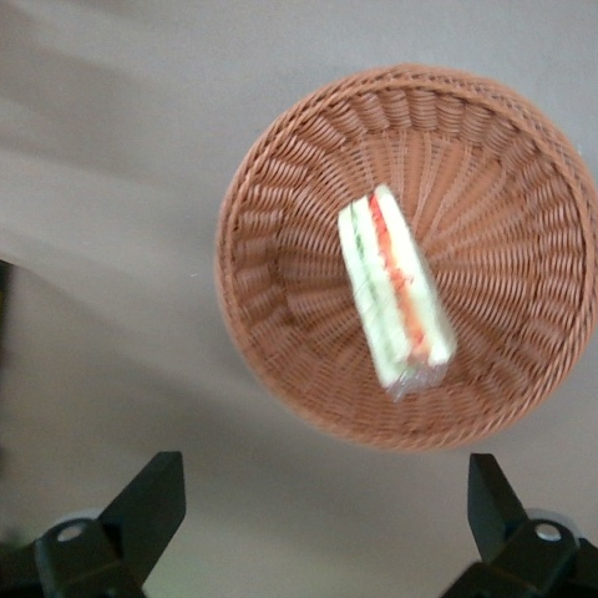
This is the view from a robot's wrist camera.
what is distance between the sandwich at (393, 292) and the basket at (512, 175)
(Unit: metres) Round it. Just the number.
0.14
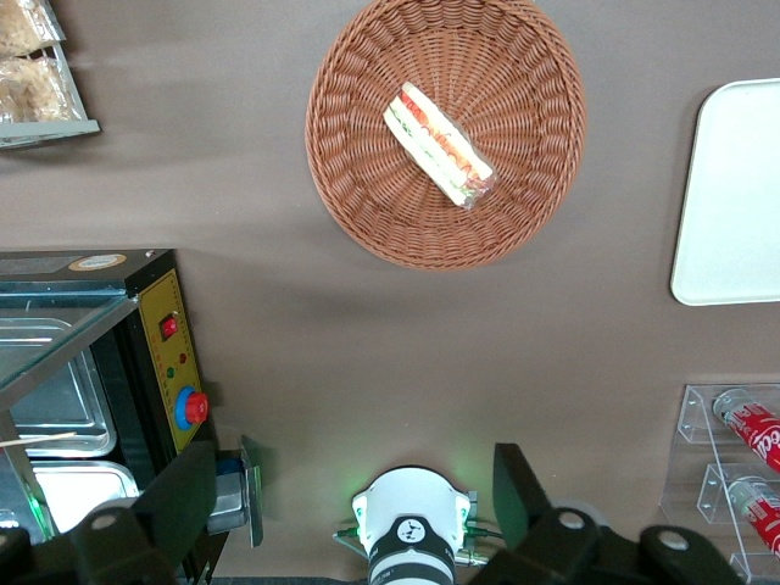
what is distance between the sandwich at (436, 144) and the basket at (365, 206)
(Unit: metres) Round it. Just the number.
0.13
